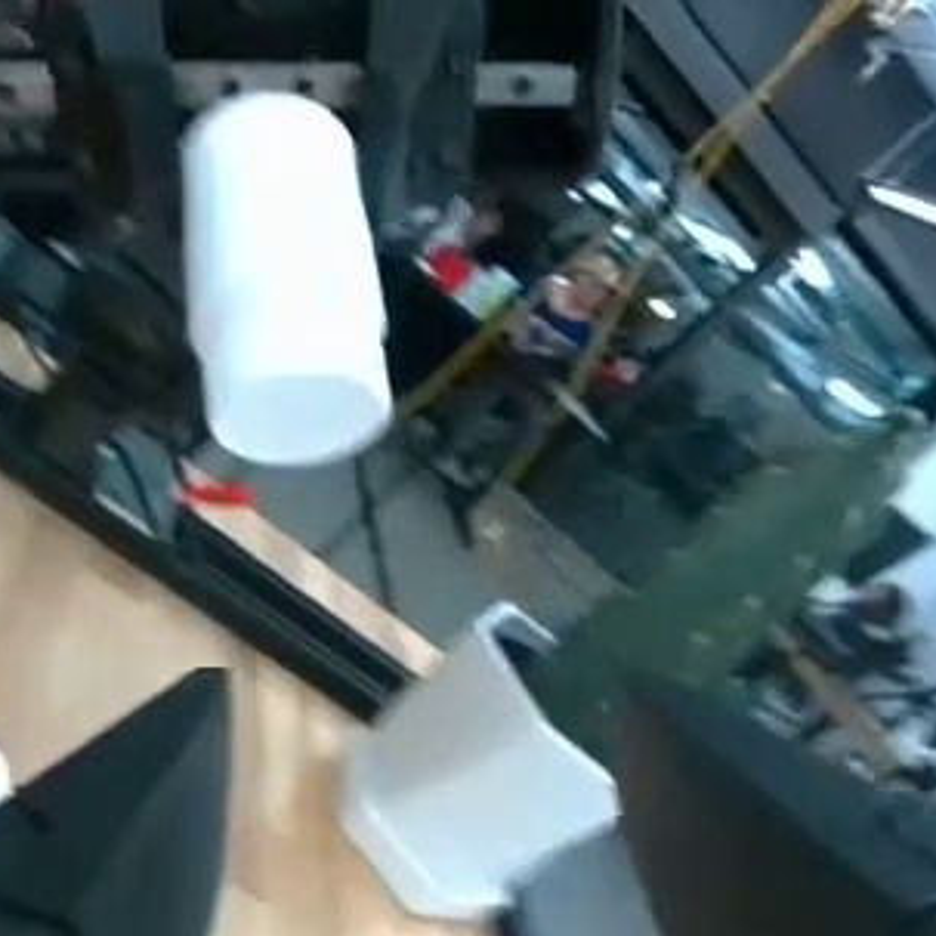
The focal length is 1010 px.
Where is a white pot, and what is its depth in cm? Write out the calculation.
Position in the image: (474, 792)
Edges: (412, 687), (545, 861)
Size in the image = √((545 - 412)² + (861 - 687)²) = 219 px
True size ≈ 12.0 cm
Distance from the camera = focal length × true size / size in the image = 1010 × 12.0 / 219 = 55.3 cm
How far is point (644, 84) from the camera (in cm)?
407.3
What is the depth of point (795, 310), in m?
4.487
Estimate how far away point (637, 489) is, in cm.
474.4
